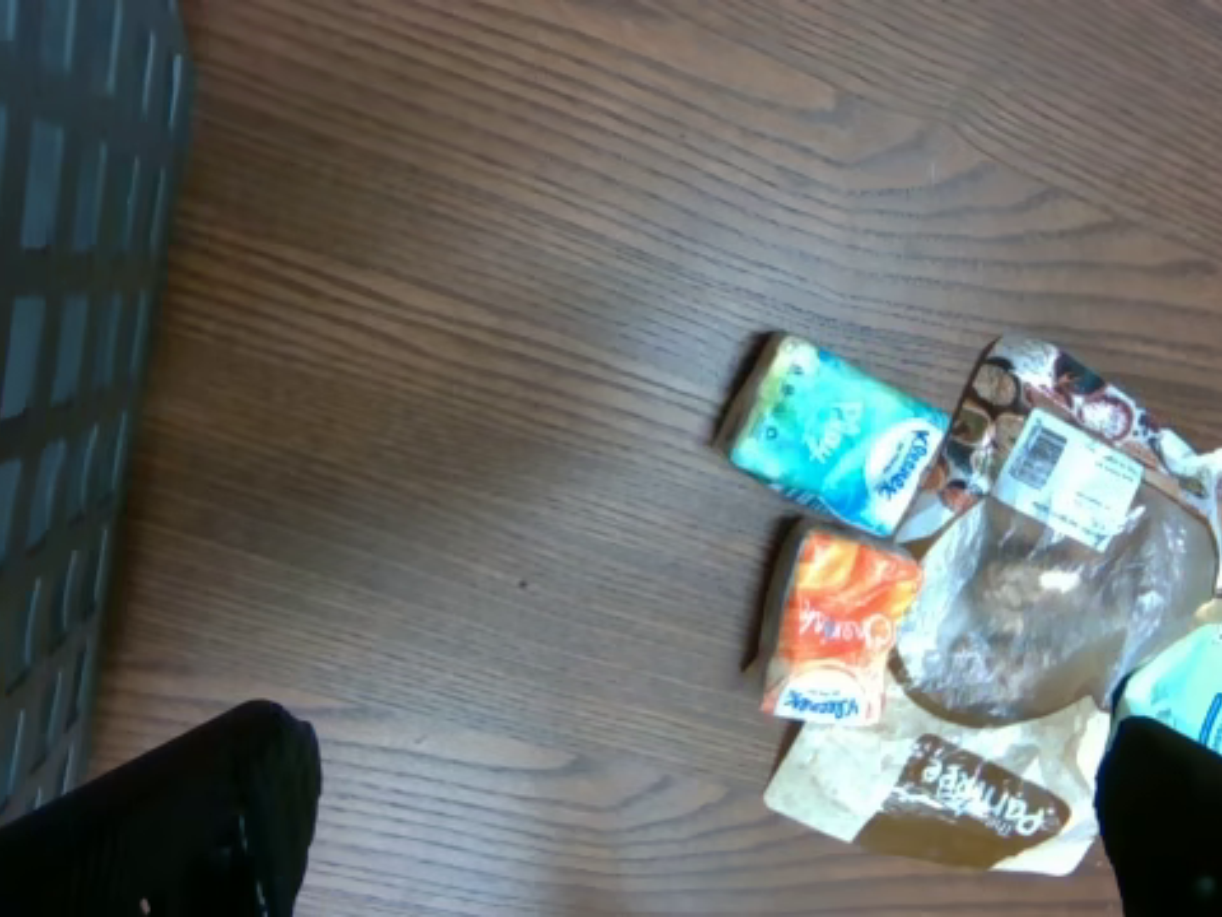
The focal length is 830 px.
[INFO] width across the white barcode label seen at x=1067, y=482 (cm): 5.0
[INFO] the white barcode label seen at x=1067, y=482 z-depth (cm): 32.5
